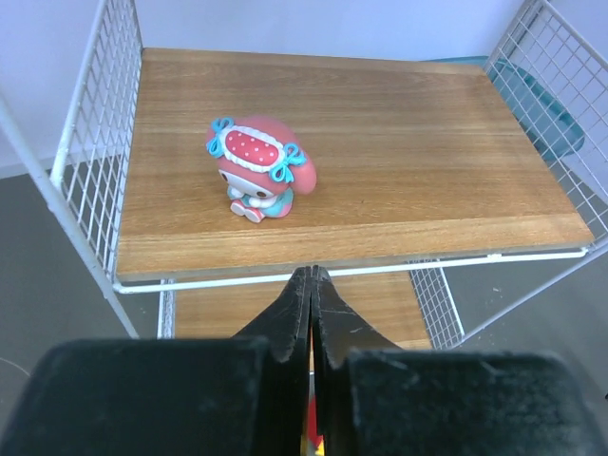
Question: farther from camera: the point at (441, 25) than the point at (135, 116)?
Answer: yes

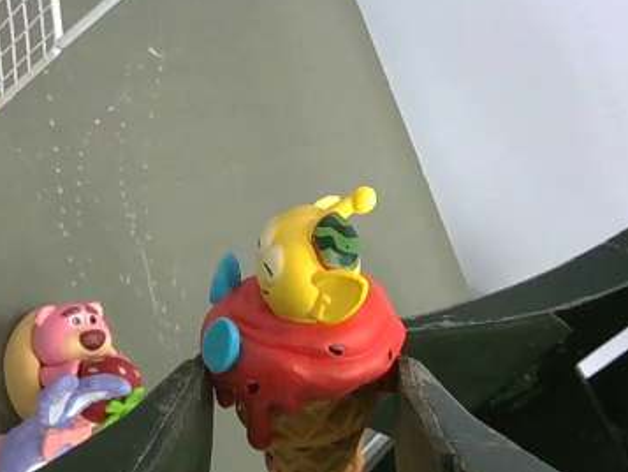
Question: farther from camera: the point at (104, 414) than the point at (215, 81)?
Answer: no

